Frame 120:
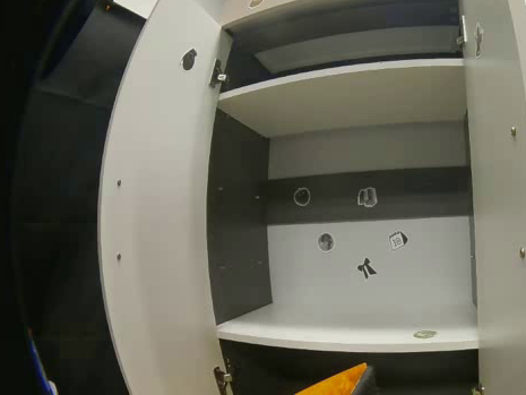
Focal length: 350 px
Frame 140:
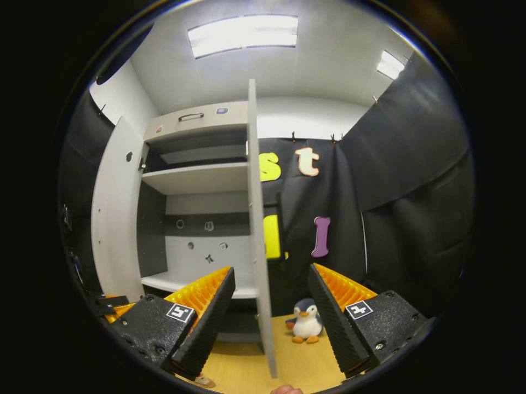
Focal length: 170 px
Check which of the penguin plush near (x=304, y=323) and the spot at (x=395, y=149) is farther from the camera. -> the spot at (x=395, y=149)
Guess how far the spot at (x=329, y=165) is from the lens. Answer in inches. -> 42.4 inches
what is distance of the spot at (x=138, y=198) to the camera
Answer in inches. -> 20.8 inches
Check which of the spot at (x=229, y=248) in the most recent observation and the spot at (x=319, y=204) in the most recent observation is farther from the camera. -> the spot at (x=319, y=204) in the most recent observation
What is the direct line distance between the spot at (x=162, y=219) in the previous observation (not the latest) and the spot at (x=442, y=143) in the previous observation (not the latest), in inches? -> 24.2 inches
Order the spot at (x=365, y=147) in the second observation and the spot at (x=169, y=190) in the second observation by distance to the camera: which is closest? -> the spot at (x=169, y=190) in the second observation
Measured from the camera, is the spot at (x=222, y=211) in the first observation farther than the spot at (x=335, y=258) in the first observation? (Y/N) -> N
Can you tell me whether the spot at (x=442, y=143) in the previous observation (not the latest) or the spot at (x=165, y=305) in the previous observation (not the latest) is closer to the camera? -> the spot at (x=165, y=305) in the previous observation (not the latest)
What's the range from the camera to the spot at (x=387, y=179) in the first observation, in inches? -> 29.8 inches
